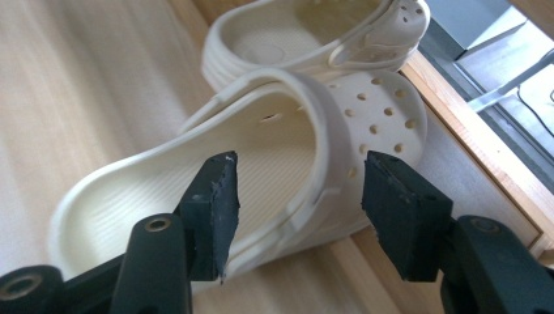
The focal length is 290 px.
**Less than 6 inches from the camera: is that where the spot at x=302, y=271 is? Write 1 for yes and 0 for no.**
0

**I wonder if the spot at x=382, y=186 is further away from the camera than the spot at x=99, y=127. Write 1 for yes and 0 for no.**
0

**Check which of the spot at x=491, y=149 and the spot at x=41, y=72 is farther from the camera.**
spot at x=491, y=149

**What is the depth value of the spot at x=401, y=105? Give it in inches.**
8.4

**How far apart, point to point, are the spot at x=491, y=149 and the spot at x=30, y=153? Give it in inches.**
16.7

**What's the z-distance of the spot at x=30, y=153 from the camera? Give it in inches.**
7.8

